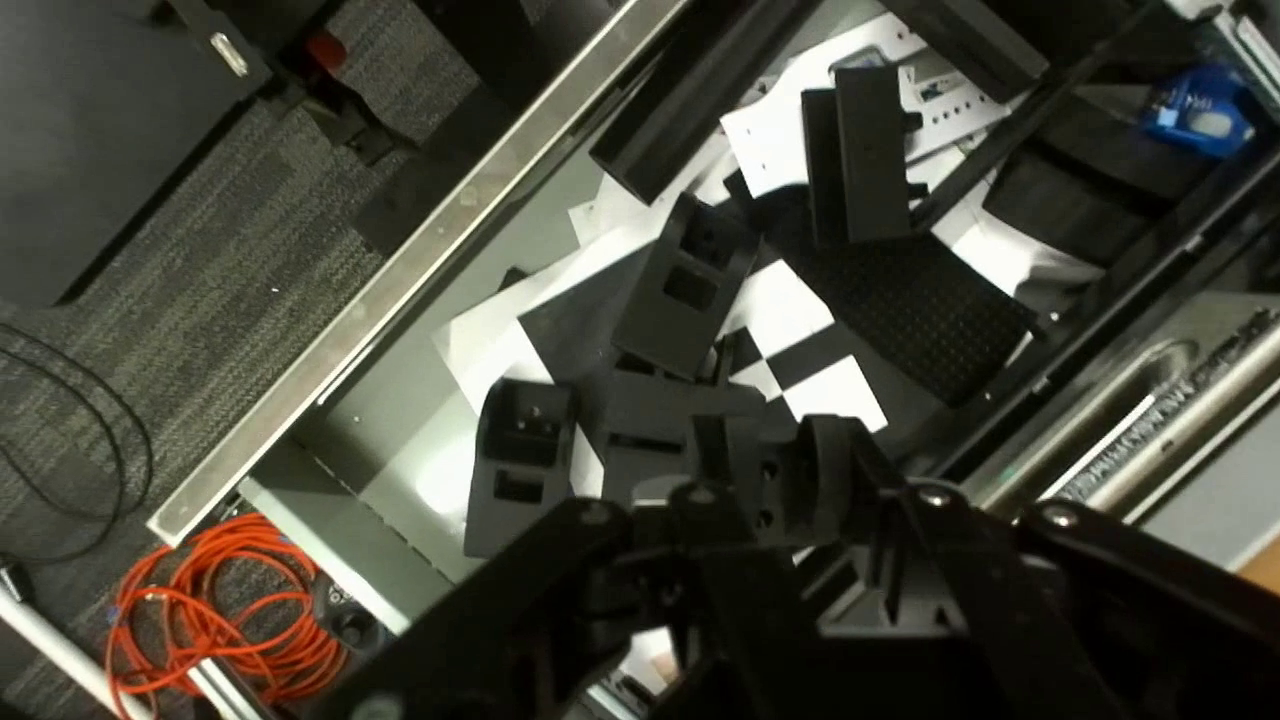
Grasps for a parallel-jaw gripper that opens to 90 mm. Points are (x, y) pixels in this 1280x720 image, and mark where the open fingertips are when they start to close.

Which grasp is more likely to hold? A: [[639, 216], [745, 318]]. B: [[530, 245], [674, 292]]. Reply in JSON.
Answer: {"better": "A", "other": "finger_hits_object"}

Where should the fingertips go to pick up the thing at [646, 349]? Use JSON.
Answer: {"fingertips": [[626, 254], [744, 311]]}

